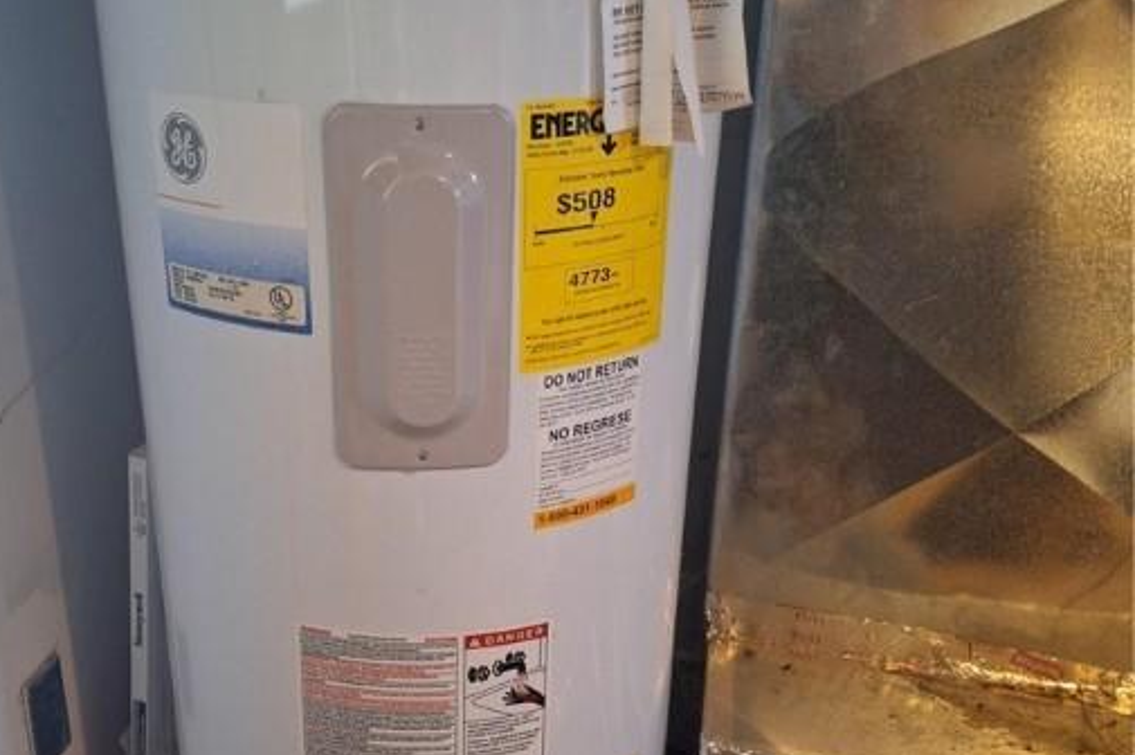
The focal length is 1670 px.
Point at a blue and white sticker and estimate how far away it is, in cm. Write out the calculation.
Location: (232, 210)
Opposite edges: (207, 97), (259, 326)
Apparent size = √((259 - 207)² + (326 - 97)²) = 235 px
True size ≈ 16.7 cm
Distance from the camera = focal length · true size / apparent size = 1670 · 16.7 / 235 = 118.7 cm
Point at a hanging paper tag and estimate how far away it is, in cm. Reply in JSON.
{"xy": [673, 34], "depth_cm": 116.3}
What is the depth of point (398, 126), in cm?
113.6
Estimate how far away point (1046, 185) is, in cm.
151.7
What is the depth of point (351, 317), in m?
1.19
